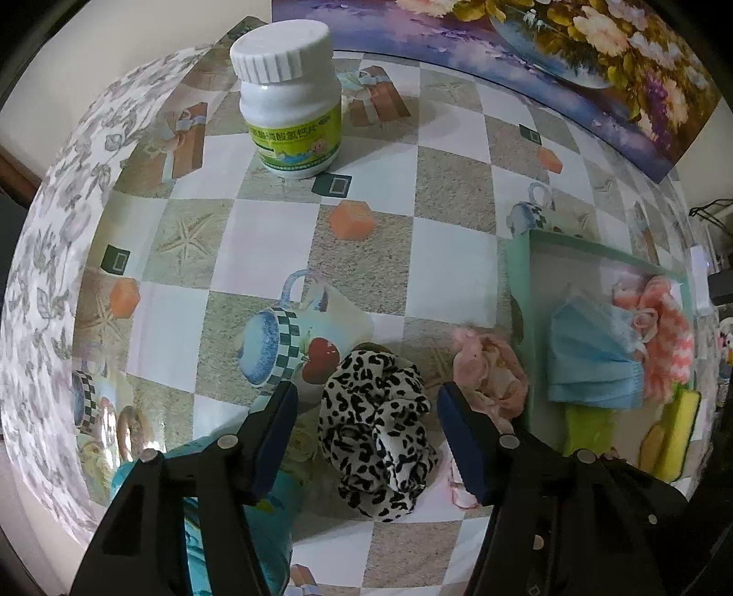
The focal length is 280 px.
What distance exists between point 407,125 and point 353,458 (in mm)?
236

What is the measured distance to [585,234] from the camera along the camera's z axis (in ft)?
0.61

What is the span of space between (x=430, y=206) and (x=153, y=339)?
210 mm

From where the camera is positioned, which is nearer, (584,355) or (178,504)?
(178,504)

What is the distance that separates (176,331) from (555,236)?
25.7cm

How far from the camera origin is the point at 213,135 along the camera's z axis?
0.18m

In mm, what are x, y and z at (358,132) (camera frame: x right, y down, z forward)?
(-6, -142, 185)

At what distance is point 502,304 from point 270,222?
0.530 feet

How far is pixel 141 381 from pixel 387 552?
205 millimetres

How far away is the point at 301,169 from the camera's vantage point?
0.16m

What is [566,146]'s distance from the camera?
7.91 inches

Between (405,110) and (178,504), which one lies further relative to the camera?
(405,110)

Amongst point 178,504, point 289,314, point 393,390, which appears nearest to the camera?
point 178,504

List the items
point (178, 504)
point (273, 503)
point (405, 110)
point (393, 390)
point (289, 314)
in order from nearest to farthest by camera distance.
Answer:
point (178, 504) → point (273, 503) → point (393, 390) → point (289, 314) → point (405, 110)

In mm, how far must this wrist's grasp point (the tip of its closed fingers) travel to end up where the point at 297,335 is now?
54

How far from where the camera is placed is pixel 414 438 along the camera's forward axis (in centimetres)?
11.9

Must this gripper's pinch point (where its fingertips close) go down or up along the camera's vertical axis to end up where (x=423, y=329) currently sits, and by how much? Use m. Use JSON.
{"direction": "up", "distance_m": 0.026}

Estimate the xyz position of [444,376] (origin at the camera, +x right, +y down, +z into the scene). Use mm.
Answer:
(48, 37, 161)

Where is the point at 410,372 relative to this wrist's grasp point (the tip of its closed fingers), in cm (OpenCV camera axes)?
(2.4, -0.5, 1.2)

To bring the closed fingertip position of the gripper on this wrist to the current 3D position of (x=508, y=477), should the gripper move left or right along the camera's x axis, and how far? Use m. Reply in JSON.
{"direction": "right", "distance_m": 0.040}

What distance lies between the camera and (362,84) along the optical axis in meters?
0.20

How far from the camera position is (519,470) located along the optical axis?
61 mm

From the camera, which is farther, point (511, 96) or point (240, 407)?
point (511, 96)

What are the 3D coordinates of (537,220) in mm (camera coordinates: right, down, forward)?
(135, -74, 182)

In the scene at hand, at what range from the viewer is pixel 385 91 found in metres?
0.20

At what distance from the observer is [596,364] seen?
13.4 cm

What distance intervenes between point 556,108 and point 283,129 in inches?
12.93
